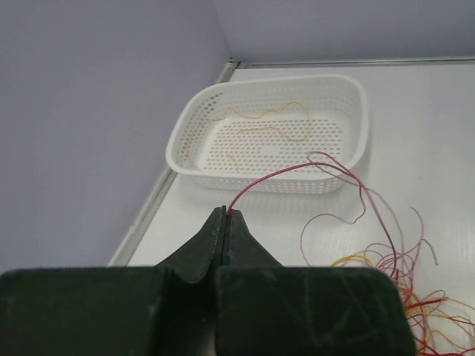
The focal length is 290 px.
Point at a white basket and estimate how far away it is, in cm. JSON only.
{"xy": [226, 150], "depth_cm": 62.1}
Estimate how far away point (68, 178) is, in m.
0.46
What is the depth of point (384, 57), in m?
0.68
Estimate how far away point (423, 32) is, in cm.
61.1
